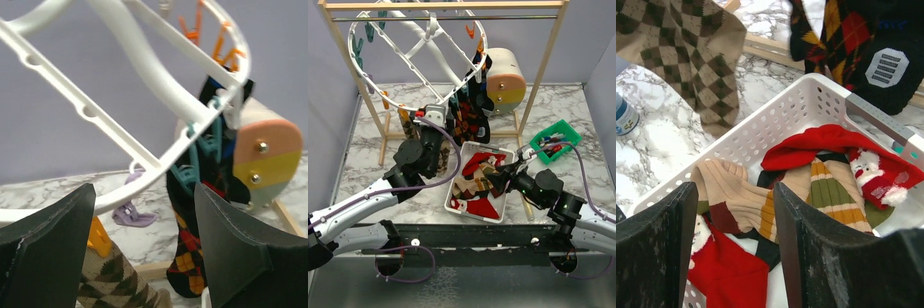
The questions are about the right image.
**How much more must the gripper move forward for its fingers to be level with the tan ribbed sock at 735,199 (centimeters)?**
7.5 centimeters

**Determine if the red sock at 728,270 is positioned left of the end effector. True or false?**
true

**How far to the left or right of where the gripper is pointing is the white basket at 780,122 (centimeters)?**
right: 5.7 centimeters

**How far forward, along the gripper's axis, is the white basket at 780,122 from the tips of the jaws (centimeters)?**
17.5 centimeters

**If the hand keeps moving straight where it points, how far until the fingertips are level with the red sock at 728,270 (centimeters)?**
0.5 centimeters

